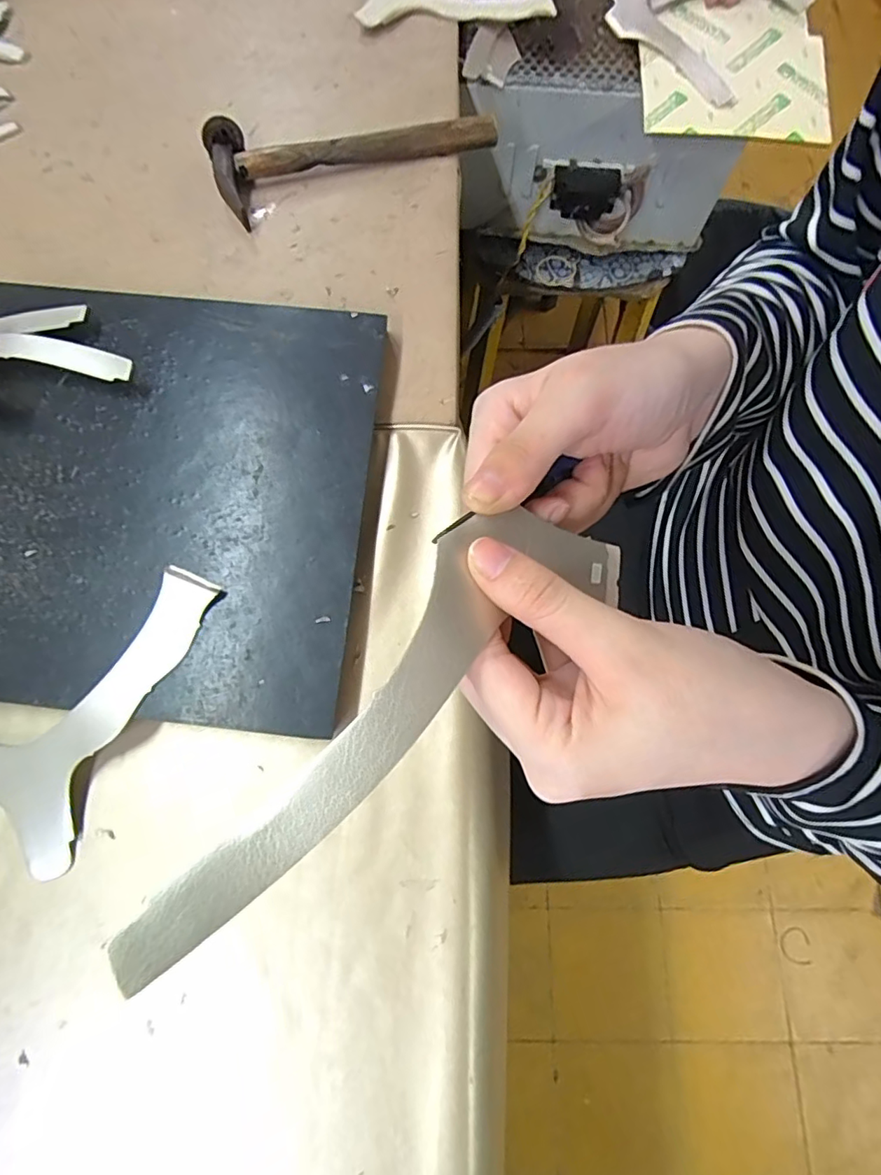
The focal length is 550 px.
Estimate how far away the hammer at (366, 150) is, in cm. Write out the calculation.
Edge pixels: (202, 145), (495, 145)
Physical size parallel to the image plane: about 24.7 cm
Size in pixels = 495 - 202 = 293 px
Depth = focal length * physical size / size in pixels = 550 * 24.7 / 293 = 46.4 cm
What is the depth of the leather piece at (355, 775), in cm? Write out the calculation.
Edge pixels: (108, 952), (605, 544)
Physical size parallel to the image plane: about 19.7 cm
Size in pixels = sqrt((605 - 108)^2 + (952 - 544)^2) = 643 px
Depth = focal length * physical size / size in pixels = 550 * 19.7 / 643 = 16.9 cm
